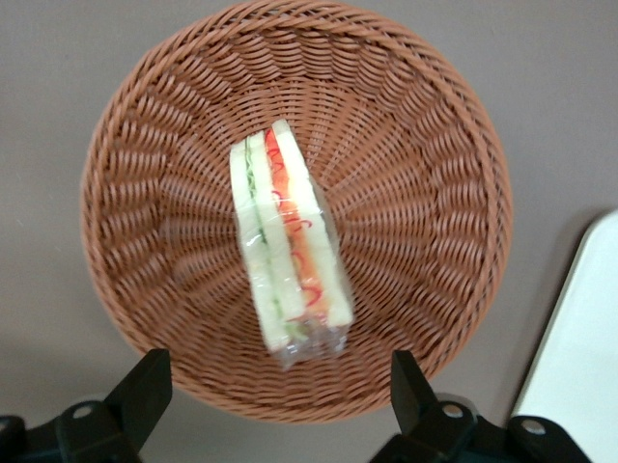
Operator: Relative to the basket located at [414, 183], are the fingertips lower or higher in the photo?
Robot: lower
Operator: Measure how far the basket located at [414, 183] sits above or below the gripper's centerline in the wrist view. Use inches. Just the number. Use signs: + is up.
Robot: 2.8
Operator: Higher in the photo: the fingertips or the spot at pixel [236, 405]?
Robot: the fingertips
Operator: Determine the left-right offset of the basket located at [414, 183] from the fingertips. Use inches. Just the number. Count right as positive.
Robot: 3.6
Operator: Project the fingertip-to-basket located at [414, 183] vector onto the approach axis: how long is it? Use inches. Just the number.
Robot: 5.3
